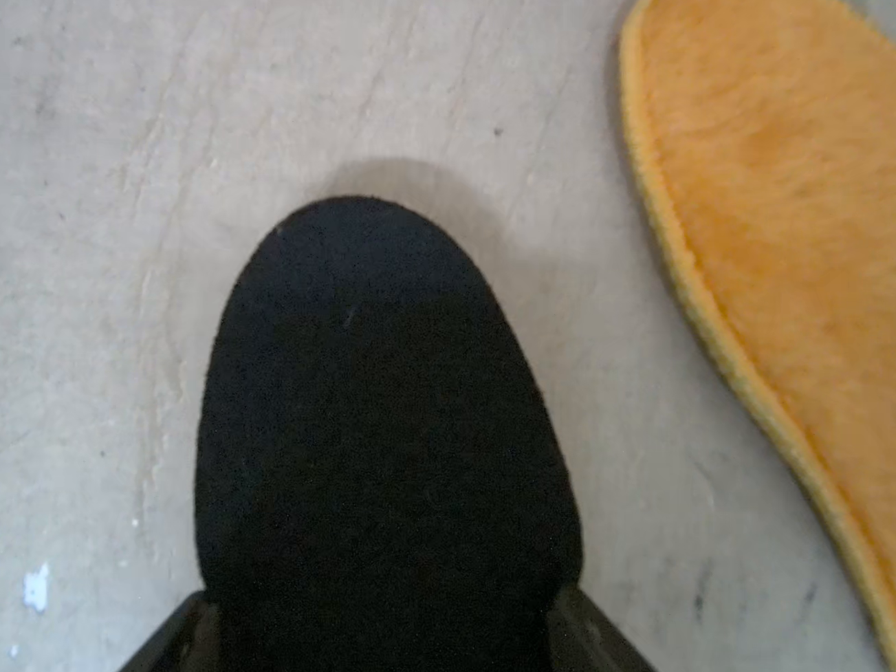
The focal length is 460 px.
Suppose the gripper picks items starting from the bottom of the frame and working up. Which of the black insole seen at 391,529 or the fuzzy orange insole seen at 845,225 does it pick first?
the black insole
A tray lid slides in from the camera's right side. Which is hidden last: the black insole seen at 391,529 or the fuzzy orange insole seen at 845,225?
the black insole
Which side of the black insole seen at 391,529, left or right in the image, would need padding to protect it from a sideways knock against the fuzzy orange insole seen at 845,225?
right
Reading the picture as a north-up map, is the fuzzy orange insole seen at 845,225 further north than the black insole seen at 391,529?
yes
